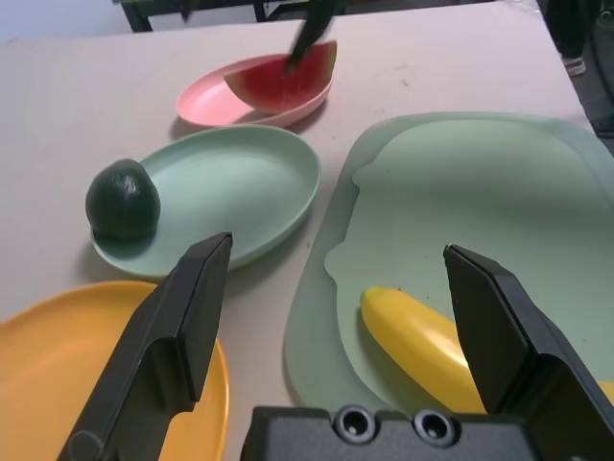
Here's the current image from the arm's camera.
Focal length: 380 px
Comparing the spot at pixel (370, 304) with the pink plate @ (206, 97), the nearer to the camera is the spot at pixel (370, 304).
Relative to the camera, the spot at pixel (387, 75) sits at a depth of 48.6 cm.
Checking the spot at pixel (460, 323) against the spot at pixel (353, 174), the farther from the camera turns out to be the spot at pixel (353, 174).
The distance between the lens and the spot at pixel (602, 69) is 201.7 cm.
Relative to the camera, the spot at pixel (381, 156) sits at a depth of 35.7 cm.
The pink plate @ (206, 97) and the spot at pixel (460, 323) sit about 48.0 cm from each other.
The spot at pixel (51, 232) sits 35.8 cm from the camera.
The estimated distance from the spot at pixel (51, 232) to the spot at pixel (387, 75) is 42.3 cm.
